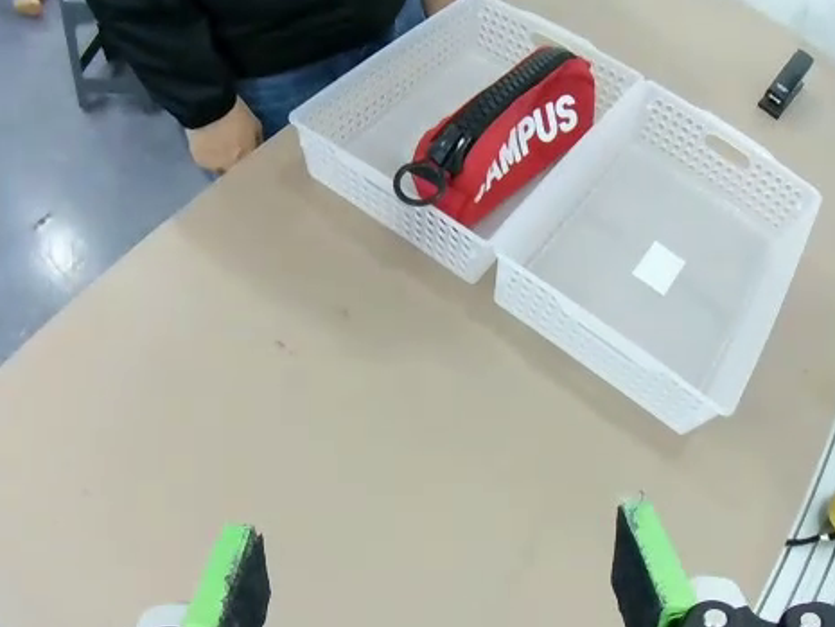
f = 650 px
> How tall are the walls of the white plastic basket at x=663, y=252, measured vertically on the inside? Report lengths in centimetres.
7.0
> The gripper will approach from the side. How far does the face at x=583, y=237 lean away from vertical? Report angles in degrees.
90
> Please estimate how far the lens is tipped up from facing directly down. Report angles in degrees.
30
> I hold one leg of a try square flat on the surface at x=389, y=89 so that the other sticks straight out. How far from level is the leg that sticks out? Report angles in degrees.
11
